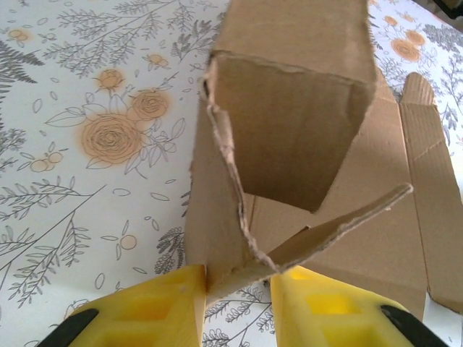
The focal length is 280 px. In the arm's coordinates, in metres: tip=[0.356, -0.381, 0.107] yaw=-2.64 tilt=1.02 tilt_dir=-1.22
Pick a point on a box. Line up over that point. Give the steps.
Box: pixel (289, 123)
Going straight down, the gripper lands at: (205, 306)
Error right in the picture ≈ 0.002 m
Error up in the picture ≈ 0.027 m
Picture right, in the arm's axes = (cos(yaw), sin(yaw)) = (cos(-2.64), sin(-2.64)) = (-0.877, -0.481)
Picture up, in the arm's axes = (-sin(yaw), cos(yaw)) = (0.481, -0.877)
Move = error right * picture right + error up * picture up = 0.002 * (-0.877, -0.481) + 0.027 * (0.481, -0.877) = (0.011, -0.025) m
Goal = tip + move = (0.356, -0.381) + (0.011, -0.025) = (0.367, -0.406) m
Length of the move = sqrt(0.011^2 + (-0.025)^2) = 0.027 m
Lined up before the move (within 0.02 m)? 0.027 >= 0.02, so no
